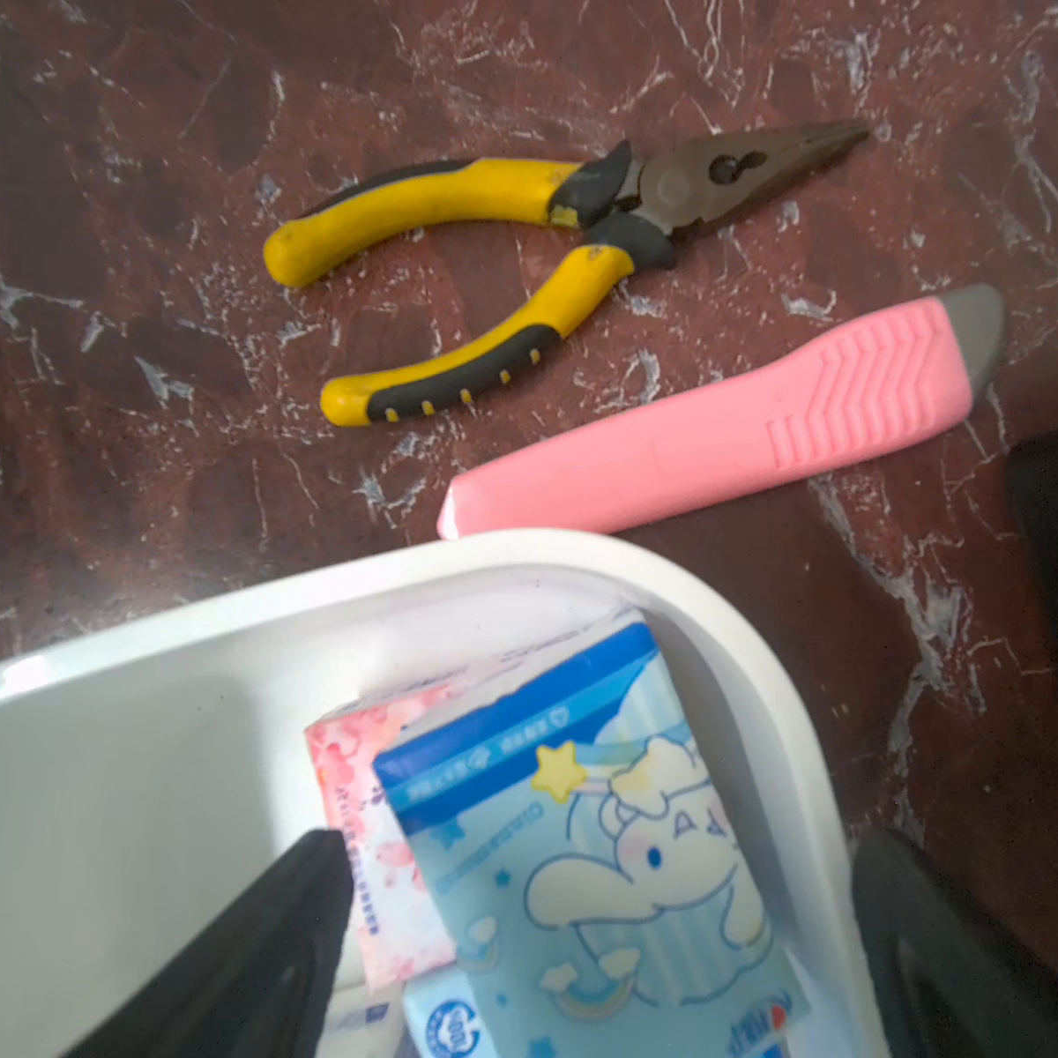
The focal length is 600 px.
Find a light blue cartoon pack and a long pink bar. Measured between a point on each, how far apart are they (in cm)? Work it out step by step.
Light blue cartoon pack: at (555, 802), depth ≈ 9.9 cm
Long pink bar: at (868, 391), depth ≈ 15.3 cm
Difference across the image ≈ 10.7 cm
Depth difference = 15.3 − 9.9 = 5.4 cm
Total distance = √(difference across the image² + depth difference²) = √(10.7² + 5.4²) = 12.0 cm
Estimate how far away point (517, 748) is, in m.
0.099
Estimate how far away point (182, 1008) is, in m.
0.062
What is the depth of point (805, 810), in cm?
9.5
